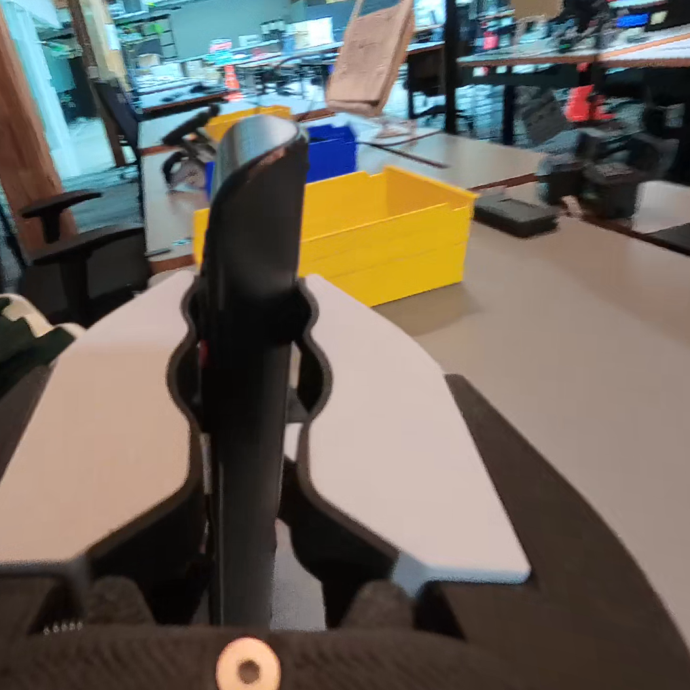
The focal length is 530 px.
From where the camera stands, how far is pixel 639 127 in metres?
2.619

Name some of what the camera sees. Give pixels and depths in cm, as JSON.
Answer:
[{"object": "black nozzle", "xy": [252, 354], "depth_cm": 11.9}]

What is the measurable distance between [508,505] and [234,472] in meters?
0.076

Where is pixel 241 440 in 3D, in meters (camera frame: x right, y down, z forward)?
(-0.027, 0.023, 0.130)

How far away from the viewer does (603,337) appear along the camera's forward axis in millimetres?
519

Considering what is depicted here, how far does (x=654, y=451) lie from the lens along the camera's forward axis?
0.398 metres

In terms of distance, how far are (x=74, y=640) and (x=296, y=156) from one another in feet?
0.284

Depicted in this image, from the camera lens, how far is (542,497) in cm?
8.1

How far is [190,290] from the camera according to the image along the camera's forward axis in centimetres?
11.4

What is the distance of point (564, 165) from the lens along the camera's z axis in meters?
0.806

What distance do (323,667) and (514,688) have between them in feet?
0.059

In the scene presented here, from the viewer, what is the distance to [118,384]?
3.38 inches

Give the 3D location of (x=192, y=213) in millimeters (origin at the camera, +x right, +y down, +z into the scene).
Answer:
(-321, -273, 1029)

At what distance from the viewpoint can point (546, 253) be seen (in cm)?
68.1
